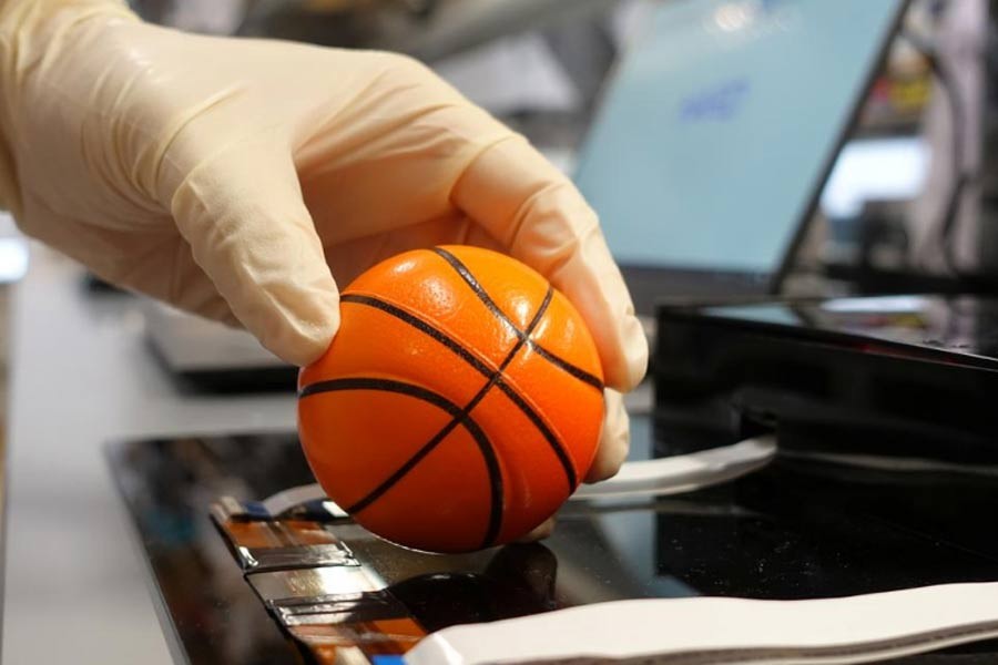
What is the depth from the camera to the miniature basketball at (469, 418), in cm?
28.7
